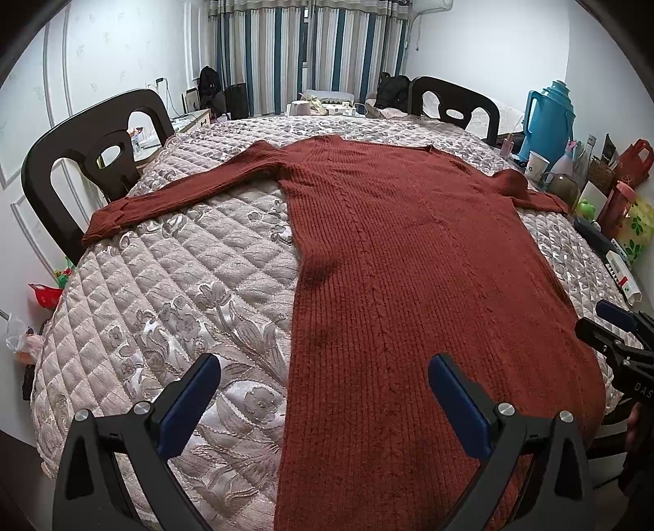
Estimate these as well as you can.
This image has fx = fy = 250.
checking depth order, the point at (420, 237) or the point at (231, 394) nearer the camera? point at (231, 394)
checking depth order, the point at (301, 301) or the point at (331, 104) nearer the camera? point at (301, 301)
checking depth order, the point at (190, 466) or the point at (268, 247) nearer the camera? point at (190, 466)
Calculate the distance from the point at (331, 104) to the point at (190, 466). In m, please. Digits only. 2.563
